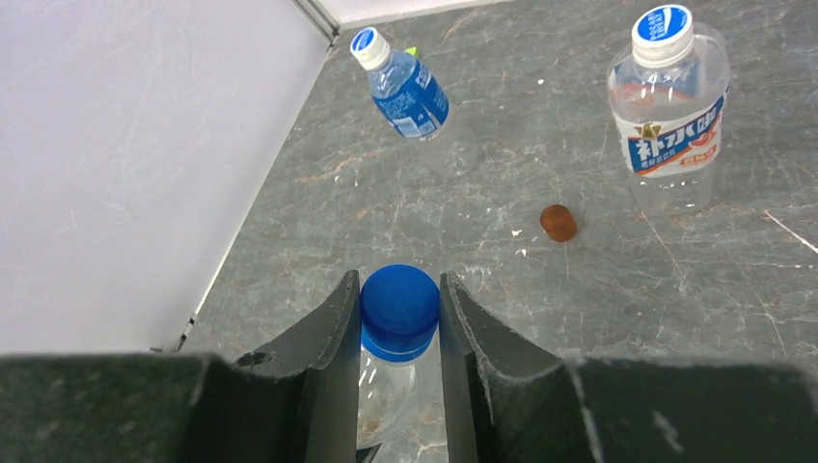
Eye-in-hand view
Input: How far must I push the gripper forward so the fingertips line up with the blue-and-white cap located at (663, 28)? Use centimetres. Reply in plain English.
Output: The approach depth from the fingertips to the blue-and-white cap located at (663, 28) is about 16 centimetres.
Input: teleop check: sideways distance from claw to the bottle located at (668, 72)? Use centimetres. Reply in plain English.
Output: The side offset from the fingertips to the bottle located at (668, 72) works out to 16 centimetres to the right.
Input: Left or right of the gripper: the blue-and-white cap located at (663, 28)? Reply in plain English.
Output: For alignment with the blue-and-white cap located at (663, 28), the direction of travel is right.
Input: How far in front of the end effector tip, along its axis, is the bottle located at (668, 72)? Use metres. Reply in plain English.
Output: The approach-axis offset between the TCP and the bottle located at (668, 72) is 0.15 metres.
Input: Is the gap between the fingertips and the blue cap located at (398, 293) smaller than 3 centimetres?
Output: yes
